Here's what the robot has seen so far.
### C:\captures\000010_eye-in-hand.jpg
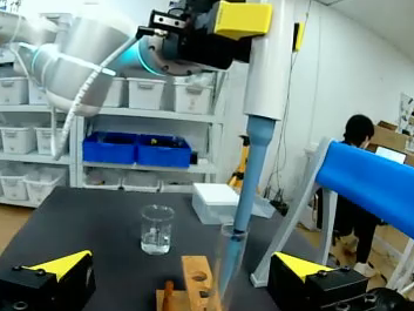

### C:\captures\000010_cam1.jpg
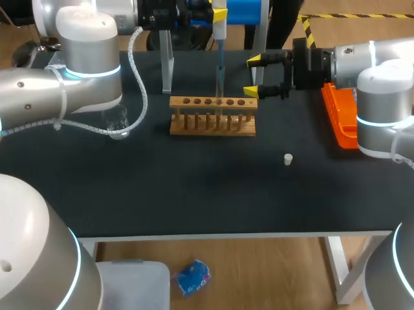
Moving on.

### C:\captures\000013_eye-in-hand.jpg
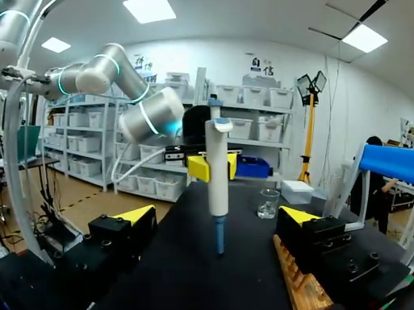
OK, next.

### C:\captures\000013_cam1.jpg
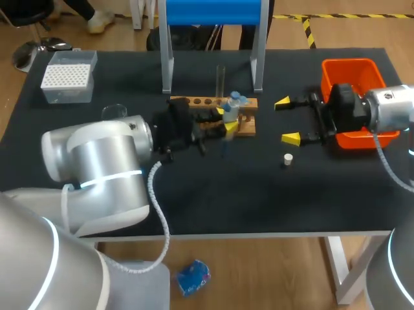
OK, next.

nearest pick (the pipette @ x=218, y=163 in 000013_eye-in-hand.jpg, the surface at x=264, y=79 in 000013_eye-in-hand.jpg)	pipette @ x=218, y=163 in 000013_eye-in-hand.jpg
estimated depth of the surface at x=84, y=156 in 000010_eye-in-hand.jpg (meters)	1.73
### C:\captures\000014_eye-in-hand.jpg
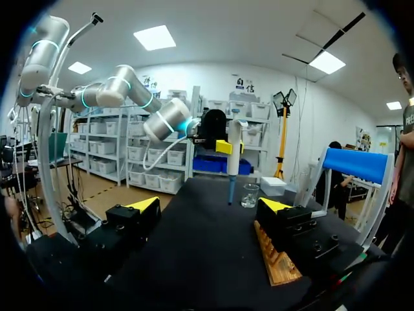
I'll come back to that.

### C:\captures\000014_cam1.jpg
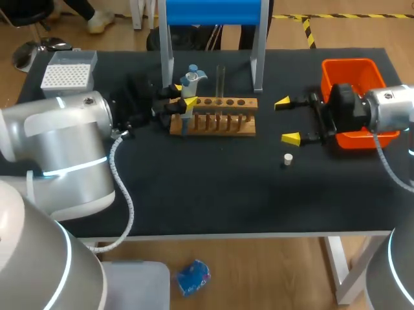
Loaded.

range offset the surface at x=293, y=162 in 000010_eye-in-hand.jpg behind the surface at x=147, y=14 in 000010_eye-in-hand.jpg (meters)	0.75
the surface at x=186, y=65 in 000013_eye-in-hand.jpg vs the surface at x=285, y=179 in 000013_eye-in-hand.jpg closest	surface at x=285, y=179 in 000013_eye-in-hand.jpg
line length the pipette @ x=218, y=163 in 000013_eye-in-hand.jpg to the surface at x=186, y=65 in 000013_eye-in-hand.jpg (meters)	2.70
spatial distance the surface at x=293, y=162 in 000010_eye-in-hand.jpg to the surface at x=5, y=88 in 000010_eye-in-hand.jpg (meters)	3.09
